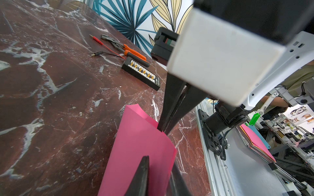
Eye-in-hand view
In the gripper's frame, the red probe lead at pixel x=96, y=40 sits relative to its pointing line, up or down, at 83mm up.
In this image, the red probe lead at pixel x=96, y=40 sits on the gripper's left.
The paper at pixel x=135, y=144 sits 32mm from the gripper's fingertips.
